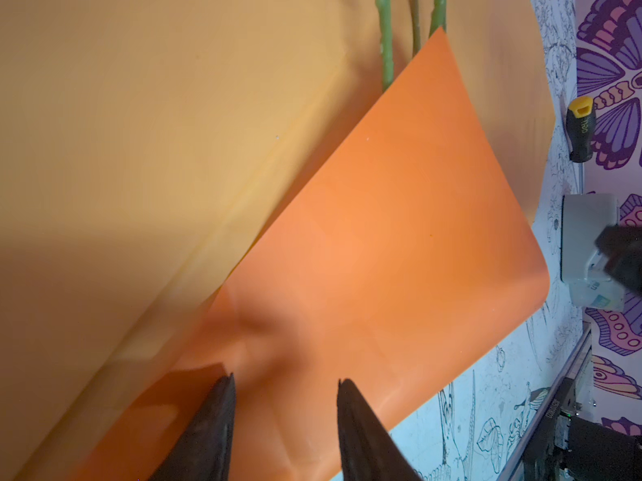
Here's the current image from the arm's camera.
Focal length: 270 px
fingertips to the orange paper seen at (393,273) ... 52 millimeters right / 18 millimeters up / 44 millimeters forward
